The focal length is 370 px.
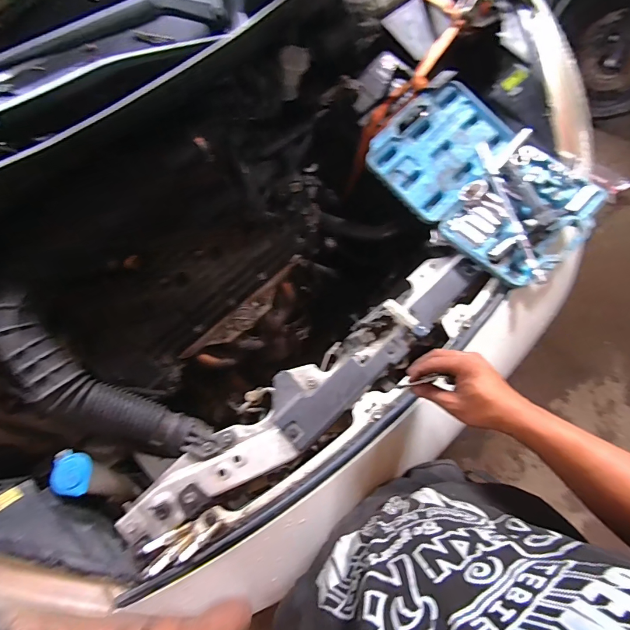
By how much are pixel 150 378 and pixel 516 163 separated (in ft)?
2.53

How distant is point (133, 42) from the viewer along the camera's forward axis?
576 mm

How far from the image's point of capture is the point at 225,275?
2.353 ft

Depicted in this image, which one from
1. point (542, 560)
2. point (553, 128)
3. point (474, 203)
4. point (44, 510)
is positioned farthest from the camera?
point (553, 128)

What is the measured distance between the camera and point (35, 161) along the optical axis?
0.61 m

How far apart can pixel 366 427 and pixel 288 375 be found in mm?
153

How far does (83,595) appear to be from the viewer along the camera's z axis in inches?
19.05

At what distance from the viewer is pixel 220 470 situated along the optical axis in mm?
559

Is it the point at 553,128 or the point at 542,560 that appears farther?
the point at 553,128

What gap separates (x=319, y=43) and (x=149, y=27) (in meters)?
0.35

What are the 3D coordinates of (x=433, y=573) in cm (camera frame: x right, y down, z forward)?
(9.0, 19.7, 28.4)

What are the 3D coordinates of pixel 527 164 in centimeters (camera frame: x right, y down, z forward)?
(38.5, -27.3, 67.5)

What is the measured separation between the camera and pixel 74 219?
0.65 meters

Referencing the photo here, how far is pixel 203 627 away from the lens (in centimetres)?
12.8

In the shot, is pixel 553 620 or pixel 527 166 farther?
pixel 527 166

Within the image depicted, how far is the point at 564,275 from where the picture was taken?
0.71 meters

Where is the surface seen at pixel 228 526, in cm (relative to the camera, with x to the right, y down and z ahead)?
(-12.5, 30.4, 53.4)

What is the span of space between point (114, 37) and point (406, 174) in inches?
20.30

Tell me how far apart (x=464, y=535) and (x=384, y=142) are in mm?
627

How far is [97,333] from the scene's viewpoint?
651 mm

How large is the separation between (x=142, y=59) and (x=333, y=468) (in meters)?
0.71

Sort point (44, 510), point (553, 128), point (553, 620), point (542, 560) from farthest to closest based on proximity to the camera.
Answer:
point (553, 128) > point (44, 510) > point (542, 560) > point (553, 620)

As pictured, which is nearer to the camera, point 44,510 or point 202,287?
point 44,510
